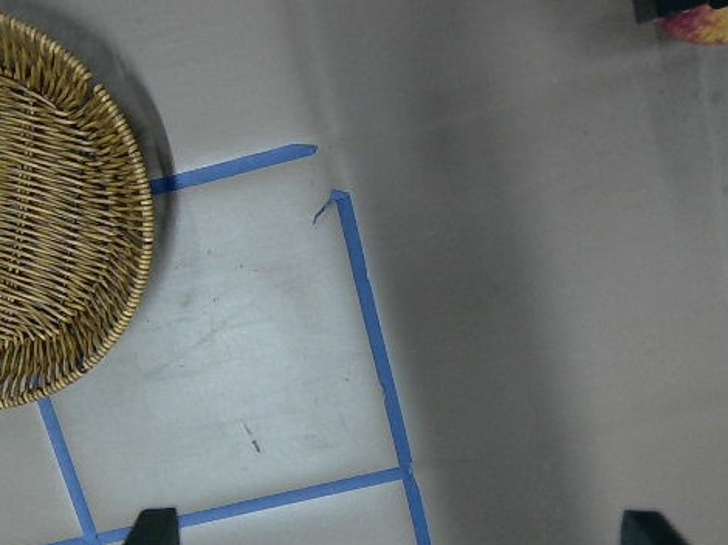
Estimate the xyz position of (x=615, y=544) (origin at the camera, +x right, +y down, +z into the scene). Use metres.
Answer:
(0.189, 0.204, 0.545)

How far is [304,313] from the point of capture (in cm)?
49.5

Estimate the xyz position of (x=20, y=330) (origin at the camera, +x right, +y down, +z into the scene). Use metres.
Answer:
(-0.235, 0.040, 0.484)

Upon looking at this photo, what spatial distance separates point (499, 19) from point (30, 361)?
37.8 cm

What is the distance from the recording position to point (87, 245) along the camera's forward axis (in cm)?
47.3

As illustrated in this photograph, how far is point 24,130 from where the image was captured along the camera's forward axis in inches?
17.92

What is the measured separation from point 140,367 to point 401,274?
194 millimetres

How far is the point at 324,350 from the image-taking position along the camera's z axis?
50.1cm

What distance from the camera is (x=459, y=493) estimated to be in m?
0.531

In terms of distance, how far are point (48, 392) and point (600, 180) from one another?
38.5 centimetres

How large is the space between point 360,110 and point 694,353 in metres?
0.287

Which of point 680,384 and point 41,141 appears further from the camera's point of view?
point 680,384

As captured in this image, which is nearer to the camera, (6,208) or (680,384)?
(6,208)

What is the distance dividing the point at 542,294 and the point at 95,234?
0.993 feet

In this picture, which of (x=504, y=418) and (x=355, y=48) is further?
(x=504, y=418)

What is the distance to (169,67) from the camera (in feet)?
1.488

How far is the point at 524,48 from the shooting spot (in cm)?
45.9

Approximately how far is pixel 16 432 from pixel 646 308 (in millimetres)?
452

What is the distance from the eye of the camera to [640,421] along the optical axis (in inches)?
20.59

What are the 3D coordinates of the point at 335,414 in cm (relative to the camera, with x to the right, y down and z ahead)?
(-2.0, 10.1, 51.3)

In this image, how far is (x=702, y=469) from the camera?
0.535 meters
